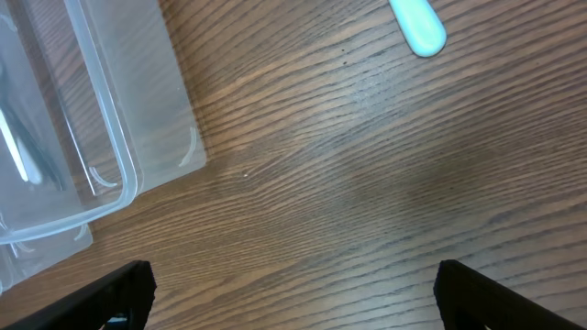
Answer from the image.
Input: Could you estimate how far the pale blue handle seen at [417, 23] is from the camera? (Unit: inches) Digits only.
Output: 7.6
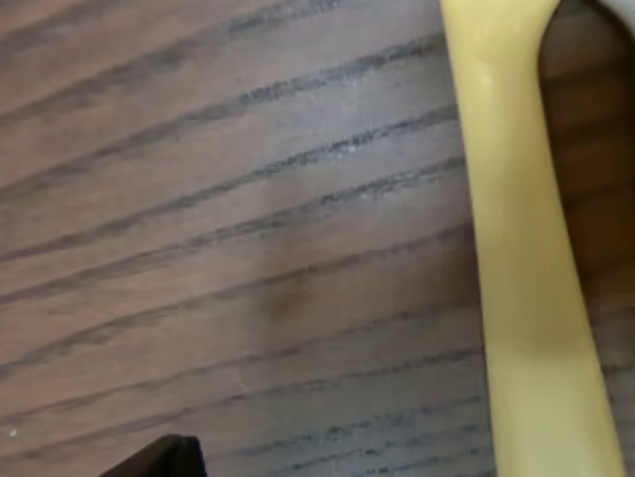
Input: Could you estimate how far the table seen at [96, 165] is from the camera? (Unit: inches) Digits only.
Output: 4.7
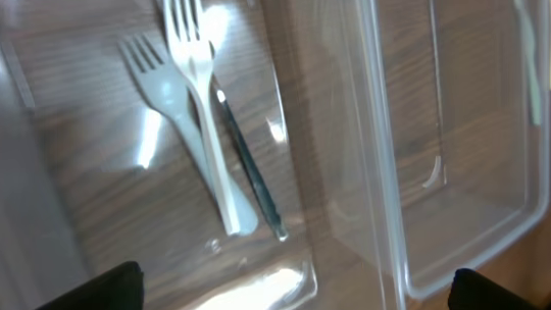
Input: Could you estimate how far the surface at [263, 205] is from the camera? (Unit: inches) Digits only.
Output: 10.8
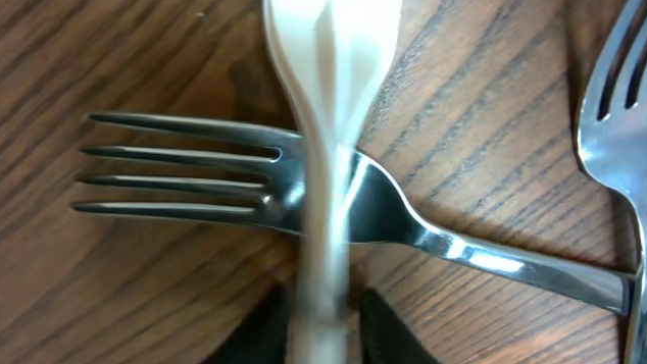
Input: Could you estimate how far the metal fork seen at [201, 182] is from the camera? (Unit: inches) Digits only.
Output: 3.1
